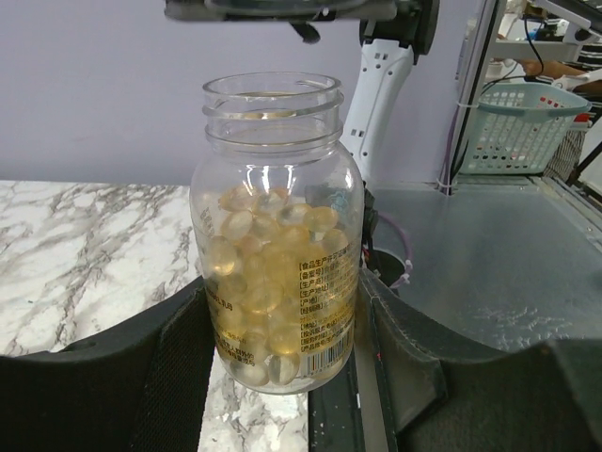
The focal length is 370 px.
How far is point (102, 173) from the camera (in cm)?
80.4
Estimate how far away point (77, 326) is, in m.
0.458
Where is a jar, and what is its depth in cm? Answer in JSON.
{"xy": [277, 192], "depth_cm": 9.4}
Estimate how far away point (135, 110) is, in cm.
72.9
